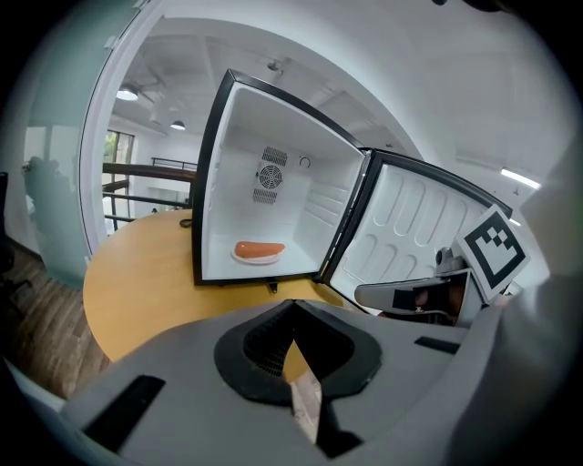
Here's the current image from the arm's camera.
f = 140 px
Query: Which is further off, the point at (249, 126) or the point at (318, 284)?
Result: the point at (318, 284)
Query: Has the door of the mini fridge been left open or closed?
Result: The mini fridge door is open.
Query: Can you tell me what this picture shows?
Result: A wide-angle view from a gripper shows an open black and white mini fridge on a yellowish table, with an orange sausage-like item on a white dish inside, in a bright indoor space.
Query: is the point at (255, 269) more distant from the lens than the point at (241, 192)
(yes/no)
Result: no
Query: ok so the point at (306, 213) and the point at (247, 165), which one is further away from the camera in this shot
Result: the point at (306, 213)
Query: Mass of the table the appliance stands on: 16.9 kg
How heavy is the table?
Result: The table has a mass of 16.9 kg.
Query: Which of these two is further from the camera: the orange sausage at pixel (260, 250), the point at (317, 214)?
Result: the point at (317, 214)
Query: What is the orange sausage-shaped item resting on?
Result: It is resting on a small white dish.
